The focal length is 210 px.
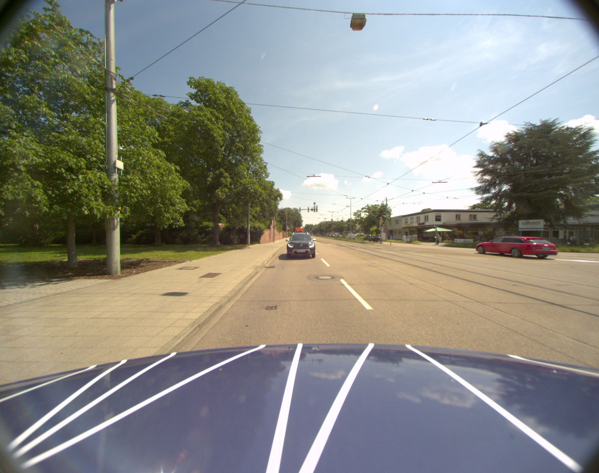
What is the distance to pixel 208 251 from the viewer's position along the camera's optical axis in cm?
1690

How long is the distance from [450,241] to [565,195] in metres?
15.0

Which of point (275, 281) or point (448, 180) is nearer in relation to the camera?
point (275, 281)

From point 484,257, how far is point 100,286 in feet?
68.8

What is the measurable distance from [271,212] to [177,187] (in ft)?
234

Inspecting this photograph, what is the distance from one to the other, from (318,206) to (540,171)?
30.4 meters

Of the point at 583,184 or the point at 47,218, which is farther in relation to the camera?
the point at 583,184

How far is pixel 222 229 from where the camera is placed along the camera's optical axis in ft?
84.3

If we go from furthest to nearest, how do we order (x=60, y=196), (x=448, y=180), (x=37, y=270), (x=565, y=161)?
(x=565, y=161), (x=448, y=180), (x=37, y=270), (x=60, y=196)

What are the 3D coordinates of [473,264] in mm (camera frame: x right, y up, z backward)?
(9567, -1435, -11645)

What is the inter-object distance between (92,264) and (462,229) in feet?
174

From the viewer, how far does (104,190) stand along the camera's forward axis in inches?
275

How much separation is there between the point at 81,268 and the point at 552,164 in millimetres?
50230

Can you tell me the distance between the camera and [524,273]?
29.9 feet

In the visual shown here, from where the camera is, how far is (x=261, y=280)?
7.68 metres

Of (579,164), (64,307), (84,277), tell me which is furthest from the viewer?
(579,164)

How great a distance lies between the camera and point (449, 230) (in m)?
44.5

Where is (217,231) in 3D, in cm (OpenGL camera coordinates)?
(-823, 70, -2077)

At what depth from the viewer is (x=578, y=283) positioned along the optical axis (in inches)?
281

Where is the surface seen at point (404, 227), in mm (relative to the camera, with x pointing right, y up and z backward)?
(28907, 3070, -58794)

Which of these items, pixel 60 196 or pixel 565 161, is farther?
pixel 565 161

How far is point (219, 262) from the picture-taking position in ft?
37.3

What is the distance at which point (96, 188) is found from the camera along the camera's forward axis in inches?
266
